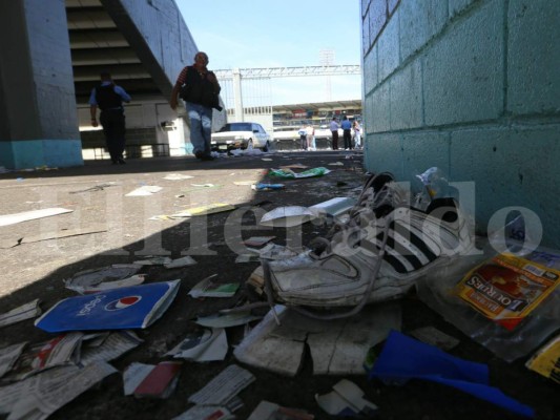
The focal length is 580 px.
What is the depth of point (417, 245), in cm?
74.7
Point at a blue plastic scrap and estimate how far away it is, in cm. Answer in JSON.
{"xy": [438, 371], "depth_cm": 62.5}
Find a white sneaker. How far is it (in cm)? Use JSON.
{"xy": [372, 251], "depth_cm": 75.6}
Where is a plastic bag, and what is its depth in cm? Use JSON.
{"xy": [299, 174], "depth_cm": 237.5}
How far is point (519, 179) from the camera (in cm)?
85.7
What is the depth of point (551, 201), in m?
0.789
